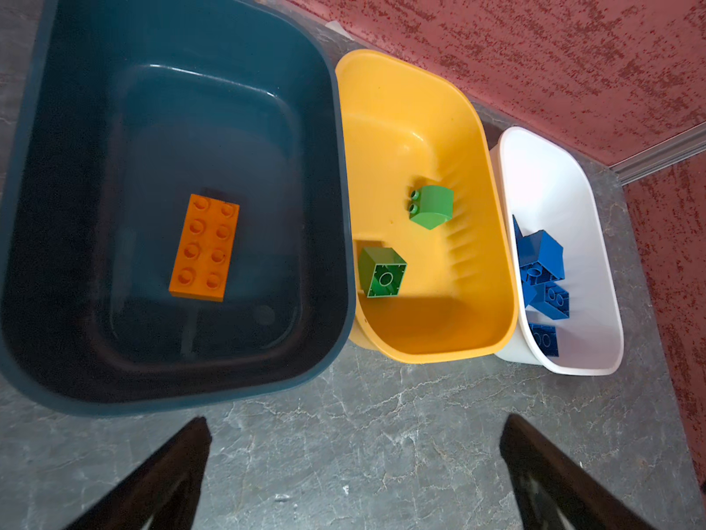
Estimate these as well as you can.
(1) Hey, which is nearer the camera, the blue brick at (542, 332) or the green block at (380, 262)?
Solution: the green block
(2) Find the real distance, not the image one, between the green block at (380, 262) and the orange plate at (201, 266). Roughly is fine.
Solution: 0.13 meters
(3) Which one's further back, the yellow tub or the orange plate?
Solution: the yellow tub
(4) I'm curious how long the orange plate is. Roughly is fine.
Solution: 0.07 meters
